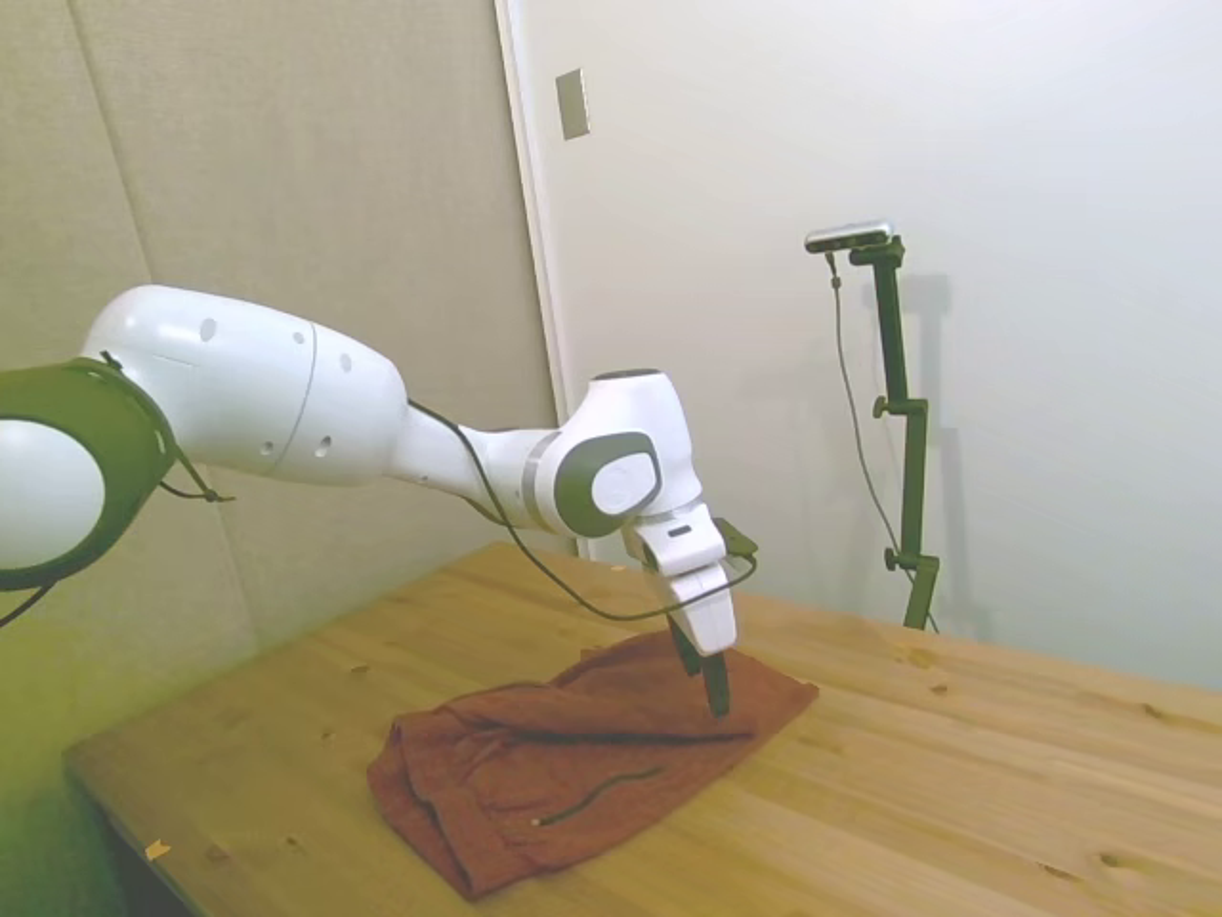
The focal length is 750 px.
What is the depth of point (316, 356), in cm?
47.5
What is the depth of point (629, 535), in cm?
71.3
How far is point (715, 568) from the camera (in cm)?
66.4
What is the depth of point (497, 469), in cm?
68.2
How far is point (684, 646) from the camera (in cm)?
81.3
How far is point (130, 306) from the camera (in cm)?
42.1
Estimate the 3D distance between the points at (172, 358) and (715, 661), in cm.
51.7
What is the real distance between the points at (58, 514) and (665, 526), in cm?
46.3
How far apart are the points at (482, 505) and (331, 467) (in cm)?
22.7
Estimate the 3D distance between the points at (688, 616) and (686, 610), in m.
0.005
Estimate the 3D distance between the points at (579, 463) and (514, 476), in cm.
7.7
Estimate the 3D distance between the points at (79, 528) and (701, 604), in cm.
45.8
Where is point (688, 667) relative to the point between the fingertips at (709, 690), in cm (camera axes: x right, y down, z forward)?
-1.8, -1.4, 3.5
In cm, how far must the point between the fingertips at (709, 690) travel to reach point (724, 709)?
4.8
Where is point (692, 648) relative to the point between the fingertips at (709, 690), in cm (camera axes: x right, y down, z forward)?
-1.5, -3.6, 3.1
